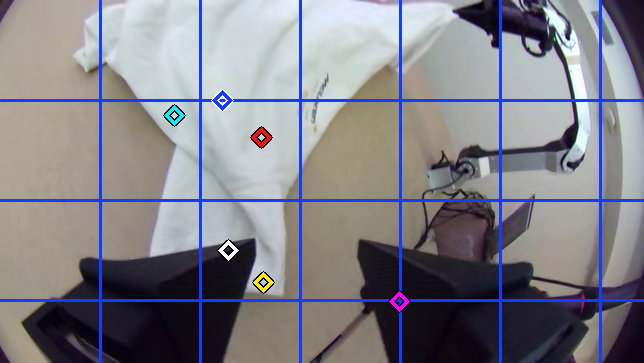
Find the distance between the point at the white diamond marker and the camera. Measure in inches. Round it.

3 inches

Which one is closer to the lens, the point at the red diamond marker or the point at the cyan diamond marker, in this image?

the point at the cyan diamond marker

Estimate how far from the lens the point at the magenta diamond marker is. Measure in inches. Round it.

3 inches

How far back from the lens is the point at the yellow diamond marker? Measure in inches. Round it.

9 inches

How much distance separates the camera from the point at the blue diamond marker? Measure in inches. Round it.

9 inches

